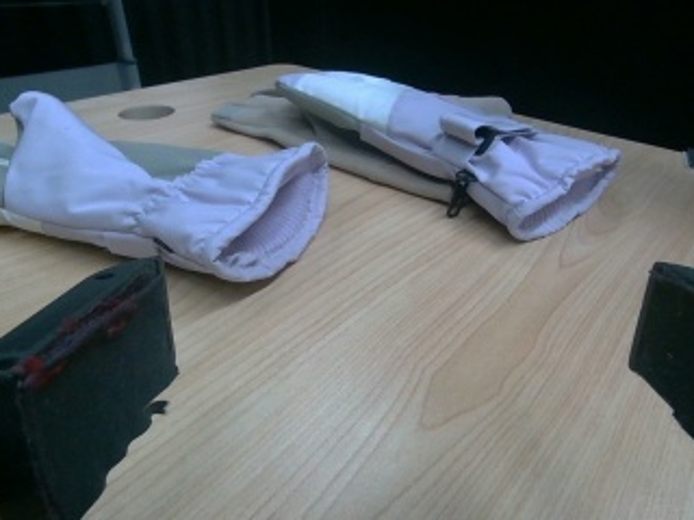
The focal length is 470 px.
The depth at the surface at (610, 369) is 18 centimetres.
As the crow flies, the surface at (168, 401) to the surface at (237, 163) is 13 centimetres.
When the surface at (92, 386) and the surface at (168, 401) are compared by distance to the camera, the closer is the surface at (92, 386).
In this image, the depth of the surface at (50, 102) is roughly 26 centimetres.
The surface at (237, 163) is at a depth of 24 centimetres.
Of the pair the surface at (250, 473) and the surface at (326, 336), the one farther out is the surface at (326, 336).
The distance separating the surface at (92, 386) and the surface at (326, 336) is roughly 13 centimetres.
